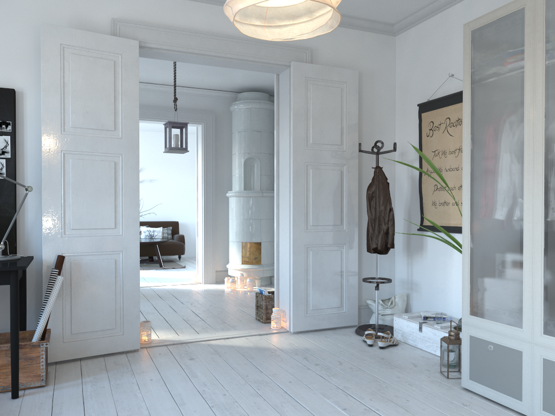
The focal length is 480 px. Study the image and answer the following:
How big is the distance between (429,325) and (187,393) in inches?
74.0

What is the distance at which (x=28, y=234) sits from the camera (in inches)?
134

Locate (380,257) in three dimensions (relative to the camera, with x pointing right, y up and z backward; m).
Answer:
(0.99, -0.38, -4.60)

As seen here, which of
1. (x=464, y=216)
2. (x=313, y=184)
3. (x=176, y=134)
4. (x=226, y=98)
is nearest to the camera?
(x=464, y=216)

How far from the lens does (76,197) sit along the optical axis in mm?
3391

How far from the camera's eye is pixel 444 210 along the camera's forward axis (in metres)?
4.02

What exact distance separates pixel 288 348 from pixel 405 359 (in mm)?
888

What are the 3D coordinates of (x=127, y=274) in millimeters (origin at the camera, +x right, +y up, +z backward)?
(-1122, -429, -3585)

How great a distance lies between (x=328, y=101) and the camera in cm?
425

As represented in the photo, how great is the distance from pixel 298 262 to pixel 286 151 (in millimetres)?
983

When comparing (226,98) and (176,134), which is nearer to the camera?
(176,134)

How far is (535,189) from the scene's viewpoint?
2422mm

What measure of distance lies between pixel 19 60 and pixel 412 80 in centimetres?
322

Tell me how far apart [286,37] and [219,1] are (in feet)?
9.01

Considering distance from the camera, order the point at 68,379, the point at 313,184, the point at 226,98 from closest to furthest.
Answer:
the point at 68,379
the point at 313,184
the point at 226,98

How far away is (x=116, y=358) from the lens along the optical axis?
348 cm

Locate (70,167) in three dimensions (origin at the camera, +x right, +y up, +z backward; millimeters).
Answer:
(-1455, 349, -3372)

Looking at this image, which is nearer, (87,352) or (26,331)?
(26,331)

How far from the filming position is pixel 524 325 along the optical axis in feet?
8.14

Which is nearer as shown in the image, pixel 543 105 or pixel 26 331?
pixel 543 105

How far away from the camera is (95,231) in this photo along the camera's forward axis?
3.47 metres

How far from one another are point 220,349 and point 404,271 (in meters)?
1.90

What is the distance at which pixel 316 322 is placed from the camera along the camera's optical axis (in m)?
4.23
